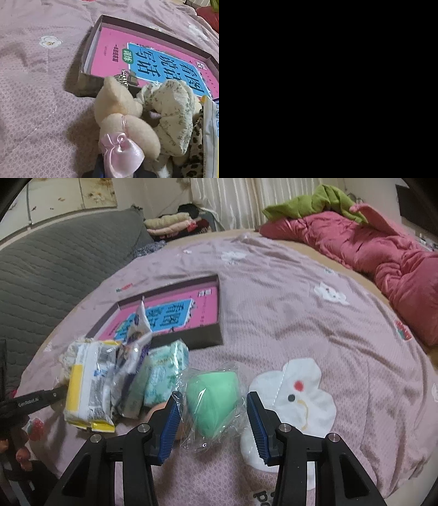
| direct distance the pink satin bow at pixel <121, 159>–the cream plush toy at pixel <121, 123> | 2.7 cm |
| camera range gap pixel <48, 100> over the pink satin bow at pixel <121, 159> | 6.8 cm |
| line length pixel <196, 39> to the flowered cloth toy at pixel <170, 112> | 46.9 cm |
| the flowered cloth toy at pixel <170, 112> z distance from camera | 11.2 cm |
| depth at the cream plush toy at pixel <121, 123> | 10.9 cm |
